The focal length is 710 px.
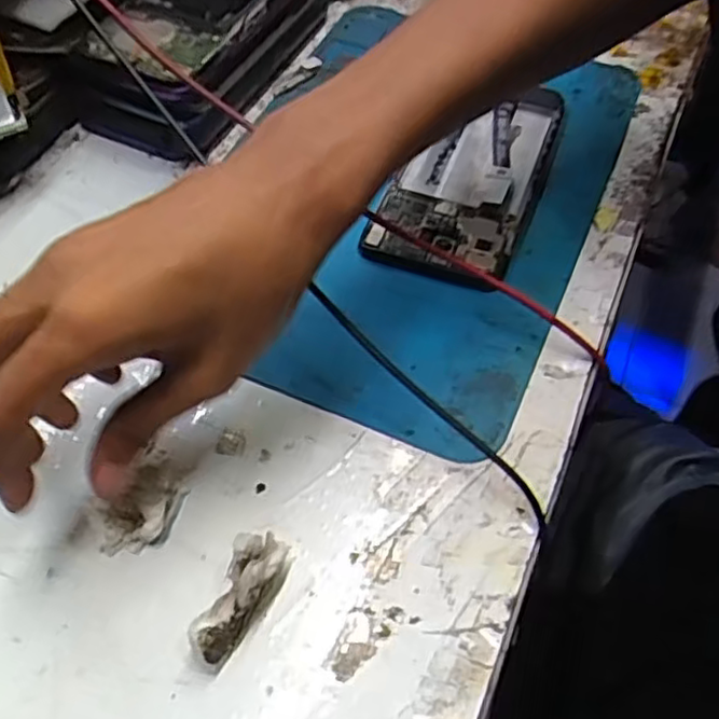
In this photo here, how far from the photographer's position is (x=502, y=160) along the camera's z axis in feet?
1.293

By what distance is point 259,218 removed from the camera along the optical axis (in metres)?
0.226

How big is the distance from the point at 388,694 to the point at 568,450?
0.123m

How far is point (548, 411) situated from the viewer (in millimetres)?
309

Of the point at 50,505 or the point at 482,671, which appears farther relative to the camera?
the point at 50,505

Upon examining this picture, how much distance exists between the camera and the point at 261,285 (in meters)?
0.230

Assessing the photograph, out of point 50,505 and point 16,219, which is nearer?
point 50,505

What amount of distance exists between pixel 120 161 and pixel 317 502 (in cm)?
23.6

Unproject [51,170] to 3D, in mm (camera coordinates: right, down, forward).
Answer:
(-171, -105, 396)

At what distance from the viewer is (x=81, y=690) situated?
24.6cm

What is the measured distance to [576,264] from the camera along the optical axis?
357 mm

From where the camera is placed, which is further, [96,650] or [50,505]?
[50,505]

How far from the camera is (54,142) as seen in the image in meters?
0.404

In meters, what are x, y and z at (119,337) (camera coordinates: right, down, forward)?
(-0.071, -0.006, 0.212)

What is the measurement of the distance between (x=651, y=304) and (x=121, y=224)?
1.405 metres

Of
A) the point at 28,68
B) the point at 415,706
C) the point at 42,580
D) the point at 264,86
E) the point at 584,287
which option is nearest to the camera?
the point at 415,706

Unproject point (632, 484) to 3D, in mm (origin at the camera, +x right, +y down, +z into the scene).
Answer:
(247, 113, 642)

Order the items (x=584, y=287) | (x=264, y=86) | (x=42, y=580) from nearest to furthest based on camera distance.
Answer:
(x=42, y=580), (x=584, y=287), (x=264, y=86)

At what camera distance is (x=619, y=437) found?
27.14 inches

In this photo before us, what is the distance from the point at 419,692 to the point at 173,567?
0.334 feet

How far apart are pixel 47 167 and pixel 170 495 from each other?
22.2 cm

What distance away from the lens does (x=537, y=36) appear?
0.869 feet

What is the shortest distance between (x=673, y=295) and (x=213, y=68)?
129.1 cm
